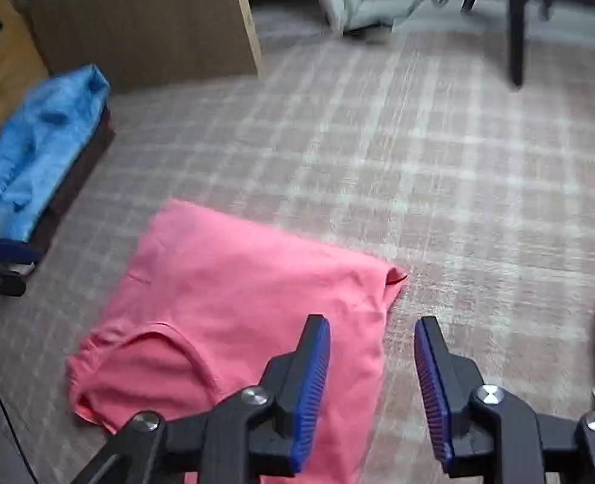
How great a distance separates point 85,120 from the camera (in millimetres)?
423

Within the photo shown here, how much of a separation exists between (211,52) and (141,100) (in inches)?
6.25

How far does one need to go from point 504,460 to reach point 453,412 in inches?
0.71

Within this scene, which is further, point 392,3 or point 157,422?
point 392,3

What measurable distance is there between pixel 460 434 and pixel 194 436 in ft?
0.186

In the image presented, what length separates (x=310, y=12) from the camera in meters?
0.488

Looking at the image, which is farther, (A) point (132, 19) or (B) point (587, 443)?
(A) point (132, 19)

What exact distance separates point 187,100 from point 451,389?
49.1cm

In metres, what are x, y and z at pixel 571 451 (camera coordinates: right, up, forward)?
(0.052, -0.044, 0.051)

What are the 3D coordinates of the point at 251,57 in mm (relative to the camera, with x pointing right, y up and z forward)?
(-66, 229, 428)

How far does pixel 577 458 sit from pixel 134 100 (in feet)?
2.113

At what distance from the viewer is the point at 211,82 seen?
18.56 inches

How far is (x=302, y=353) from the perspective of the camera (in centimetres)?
9.9

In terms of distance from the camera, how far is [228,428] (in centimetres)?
7.1

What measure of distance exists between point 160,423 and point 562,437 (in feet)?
0.283

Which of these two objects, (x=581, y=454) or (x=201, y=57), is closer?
(x=581, y=454)

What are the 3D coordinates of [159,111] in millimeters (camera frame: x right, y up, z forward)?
(-203, 180, 483)

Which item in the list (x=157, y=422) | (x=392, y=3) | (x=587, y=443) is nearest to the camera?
(x=587, y=443)

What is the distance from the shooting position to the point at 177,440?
7.0 centimetres

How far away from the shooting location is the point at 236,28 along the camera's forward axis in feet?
1.315

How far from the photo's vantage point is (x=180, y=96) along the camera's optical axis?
0.482 metres

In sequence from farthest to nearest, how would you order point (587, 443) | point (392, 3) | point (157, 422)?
point (392, 3)
point (157, 422)
point (587, 443)

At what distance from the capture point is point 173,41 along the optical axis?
0.445 meters
